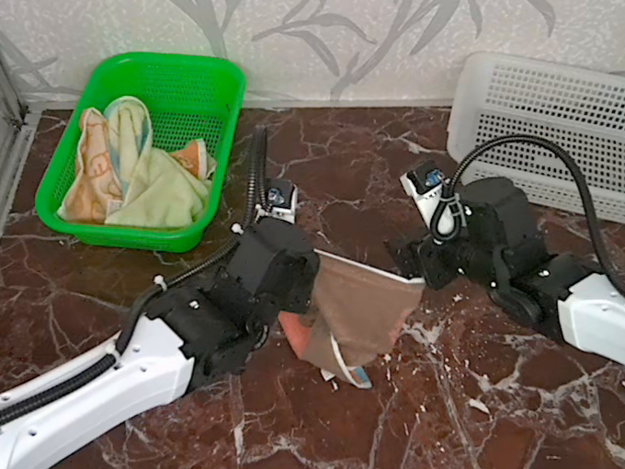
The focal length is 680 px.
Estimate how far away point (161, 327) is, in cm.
56.7
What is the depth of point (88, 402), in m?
0.49
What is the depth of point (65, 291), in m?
1.00
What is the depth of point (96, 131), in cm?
107.0
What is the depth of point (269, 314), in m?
0.65
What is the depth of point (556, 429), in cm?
87.0
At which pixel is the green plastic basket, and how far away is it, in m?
(198, 97), 1.154 m
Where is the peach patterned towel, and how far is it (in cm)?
(96, 191), 103.3 cm
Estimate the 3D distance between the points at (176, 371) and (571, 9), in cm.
90.9
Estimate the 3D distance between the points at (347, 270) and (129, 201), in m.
0.38
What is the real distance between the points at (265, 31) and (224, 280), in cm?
63.1
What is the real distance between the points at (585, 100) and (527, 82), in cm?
10.6
